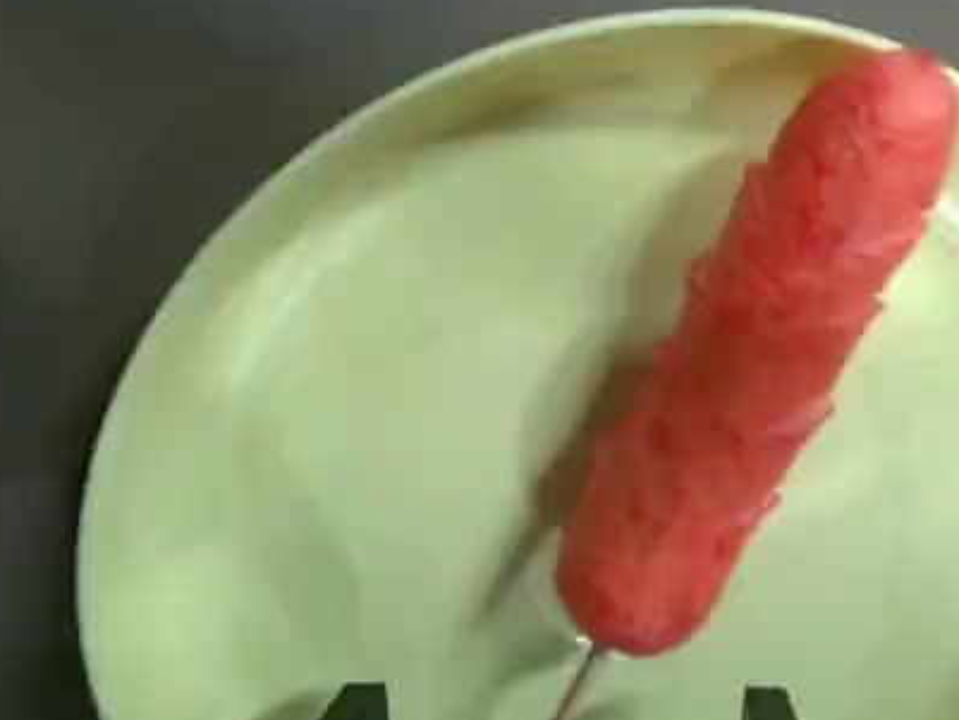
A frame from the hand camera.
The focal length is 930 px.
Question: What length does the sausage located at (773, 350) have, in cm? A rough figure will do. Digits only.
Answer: 9

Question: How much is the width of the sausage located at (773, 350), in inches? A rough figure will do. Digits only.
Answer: 1

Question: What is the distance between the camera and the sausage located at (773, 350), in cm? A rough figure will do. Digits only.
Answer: 12

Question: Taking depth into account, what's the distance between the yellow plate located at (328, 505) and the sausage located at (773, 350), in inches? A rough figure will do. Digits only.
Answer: 3

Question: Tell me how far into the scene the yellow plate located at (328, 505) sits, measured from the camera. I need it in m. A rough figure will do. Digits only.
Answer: 0.14

